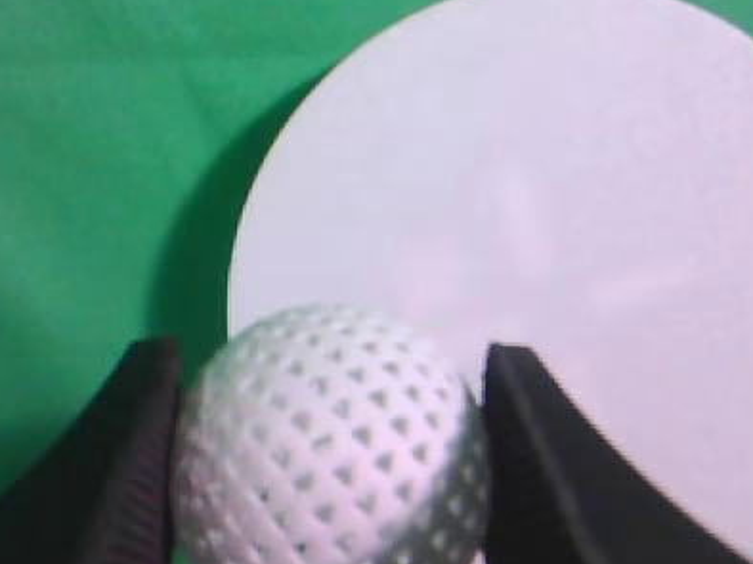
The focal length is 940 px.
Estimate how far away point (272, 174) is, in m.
0.18
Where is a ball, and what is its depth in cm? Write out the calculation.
Position in the image: (329, 471)
Edge pixels: (176, 476), (488, 476)
Size in pixels = 488 - 176 = 312 px
Real size: about 3.4 cm
Distance from the camera = focal length * real size / size in pixels = 940 * 3.4 / 312 = 10.2 cm
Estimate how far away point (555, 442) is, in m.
0.09
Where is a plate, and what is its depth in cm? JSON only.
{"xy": [570, 262], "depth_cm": 17.4}
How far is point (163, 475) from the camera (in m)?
0.10
